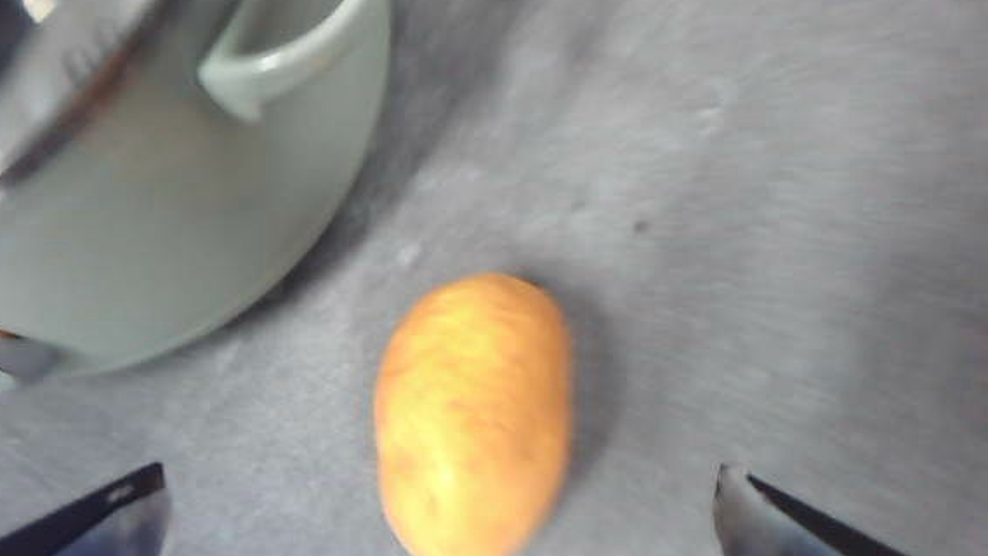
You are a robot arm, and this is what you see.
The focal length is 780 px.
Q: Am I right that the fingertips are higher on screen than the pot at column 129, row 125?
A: No
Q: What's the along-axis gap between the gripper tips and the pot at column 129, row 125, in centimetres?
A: Around 7.4 centimetres
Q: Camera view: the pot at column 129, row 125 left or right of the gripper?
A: Left
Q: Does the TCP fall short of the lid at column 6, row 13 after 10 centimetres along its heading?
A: Yes
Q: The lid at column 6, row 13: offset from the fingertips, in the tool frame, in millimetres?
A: Left: 175 millimetres; up: 78 millimetres; forward: 223 millimetres
